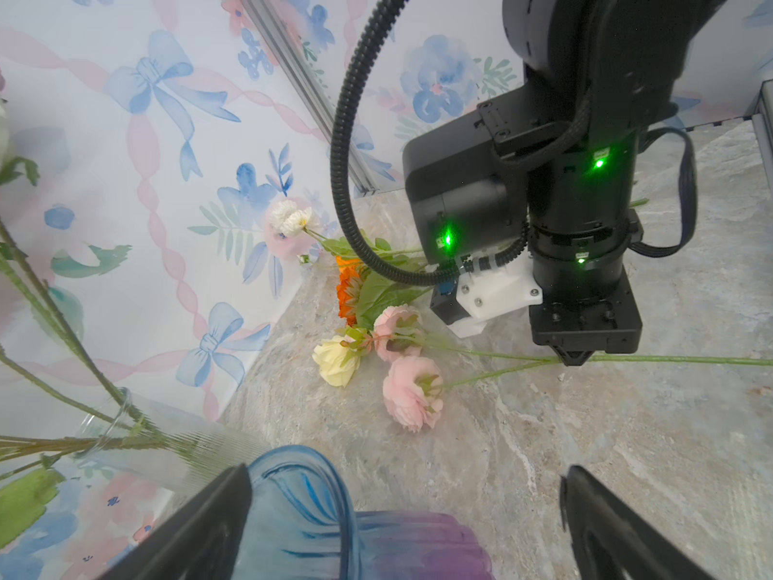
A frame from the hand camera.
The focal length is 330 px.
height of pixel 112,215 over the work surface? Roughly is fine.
It's 29 cm up.

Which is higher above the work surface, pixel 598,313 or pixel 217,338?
It's pixel 598,313.

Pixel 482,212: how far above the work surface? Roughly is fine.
It's 24 cm up.

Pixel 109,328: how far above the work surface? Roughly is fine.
Its height is 20 cm.

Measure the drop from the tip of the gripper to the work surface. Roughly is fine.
The drop is 26 cm.

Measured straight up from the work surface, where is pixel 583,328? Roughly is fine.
It's 14 cm up.

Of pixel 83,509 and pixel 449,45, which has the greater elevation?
It's pixel 449,45.

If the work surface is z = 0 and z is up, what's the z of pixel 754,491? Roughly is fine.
Its height is 0 cm.

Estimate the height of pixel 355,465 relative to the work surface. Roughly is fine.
It's 0 cm up.

